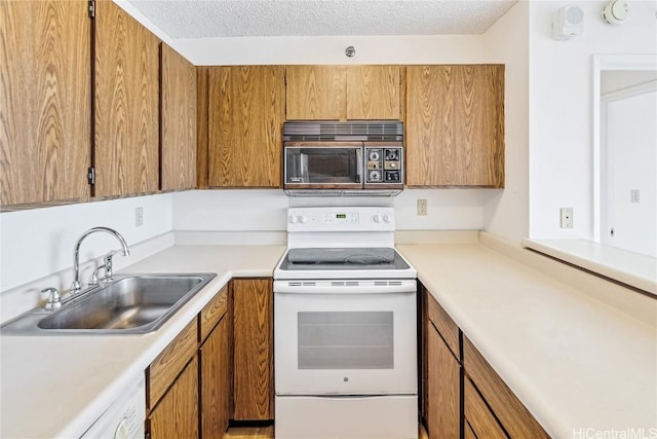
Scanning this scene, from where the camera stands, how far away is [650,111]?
10.1 ft

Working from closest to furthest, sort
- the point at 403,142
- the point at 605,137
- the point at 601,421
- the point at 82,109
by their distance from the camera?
the point at 601,421 < the point at 82,109 < the point at 403,142 < the point at 605,137

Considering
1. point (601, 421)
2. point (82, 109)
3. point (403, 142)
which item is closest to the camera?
point (601, 421)

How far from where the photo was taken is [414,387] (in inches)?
78.8

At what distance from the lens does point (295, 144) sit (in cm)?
230

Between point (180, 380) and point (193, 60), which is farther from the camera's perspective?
point (193, 60)

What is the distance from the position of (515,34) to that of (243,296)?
2050 mm

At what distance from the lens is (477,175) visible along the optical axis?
2352 mm

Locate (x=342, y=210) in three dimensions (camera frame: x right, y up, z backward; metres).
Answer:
(0.09, 0.06, -2.60)

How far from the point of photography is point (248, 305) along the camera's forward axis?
204 centimetres

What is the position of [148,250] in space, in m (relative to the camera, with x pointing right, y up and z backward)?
(-1.07, -0.18, -2.31)

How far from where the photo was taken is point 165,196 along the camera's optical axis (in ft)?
8.62

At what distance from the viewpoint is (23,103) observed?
986 millimetres

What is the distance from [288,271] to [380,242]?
82cm

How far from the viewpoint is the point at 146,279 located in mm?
1859

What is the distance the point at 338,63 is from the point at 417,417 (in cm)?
219

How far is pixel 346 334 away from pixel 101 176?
1331 mm

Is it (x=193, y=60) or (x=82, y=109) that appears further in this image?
(x=193, y=60)

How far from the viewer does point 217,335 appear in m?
1.82

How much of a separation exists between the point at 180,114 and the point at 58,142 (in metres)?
1.02

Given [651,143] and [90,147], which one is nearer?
[90,147]

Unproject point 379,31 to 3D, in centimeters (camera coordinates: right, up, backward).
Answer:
(33, 121, -252)

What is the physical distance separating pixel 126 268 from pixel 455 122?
2.01 m
